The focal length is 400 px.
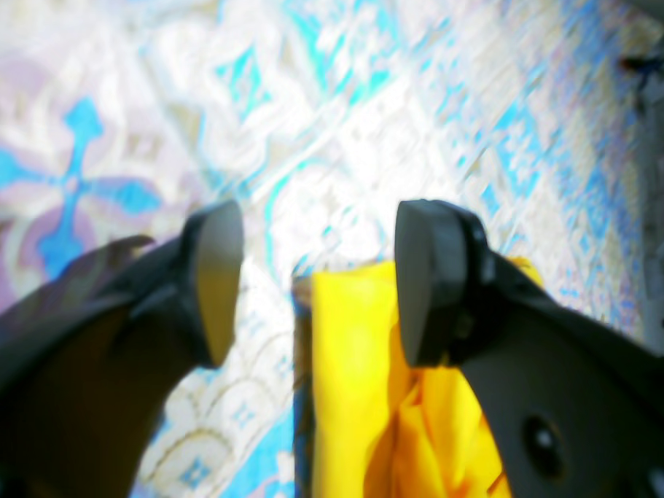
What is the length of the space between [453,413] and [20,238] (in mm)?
187

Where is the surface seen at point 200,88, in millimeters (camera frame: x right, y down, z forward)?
(-60, -73, 182)

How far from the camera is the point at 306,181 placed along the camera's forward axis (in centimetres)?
21.7

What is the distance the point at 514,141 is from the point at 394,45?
7.53 inches

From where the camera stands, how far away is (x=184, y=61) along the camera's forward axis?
6.99 inches

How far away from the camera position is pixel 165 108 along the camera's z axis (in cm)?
17.1

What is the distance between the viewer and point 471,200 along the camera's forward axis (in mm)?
338

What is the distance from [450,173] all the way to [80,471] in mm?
303

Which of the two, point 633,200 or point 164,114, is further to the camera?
point 633,200

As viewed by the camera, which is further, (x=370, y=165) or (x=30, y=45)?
(x=370, y=165)

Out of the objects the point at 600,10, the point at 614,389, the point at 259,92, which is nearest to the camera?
the point at 614,389

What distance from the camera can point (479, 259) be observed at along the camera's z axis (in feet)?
0.267

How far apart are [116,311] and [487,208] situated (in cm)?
33.9

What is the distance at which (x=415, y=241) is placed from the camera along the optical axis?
94mm

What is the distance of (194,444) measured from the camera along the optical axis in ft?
0.547

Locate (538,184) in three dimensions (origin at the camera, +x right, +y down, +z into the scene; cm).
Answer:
(23.0, -7.2, 44.1)

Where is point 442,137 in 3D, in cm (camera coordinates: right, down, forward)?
(8.7, -8.8, 31.3)

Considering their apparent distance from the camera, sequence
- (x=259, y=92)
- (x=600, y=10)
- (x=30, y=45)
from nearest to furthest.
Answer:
(x=30, y=45) < (x=259, y=92) < (x=600, y=10)

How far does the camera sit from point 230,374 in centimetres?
18.0

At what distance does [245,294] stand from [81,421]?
0.123 metres

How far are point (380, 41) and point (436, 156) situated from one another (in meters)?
0.092

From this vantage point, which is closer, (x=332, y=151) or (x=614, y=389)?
(x=614, y=389)

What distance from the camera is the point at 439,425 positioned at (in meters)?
0.184
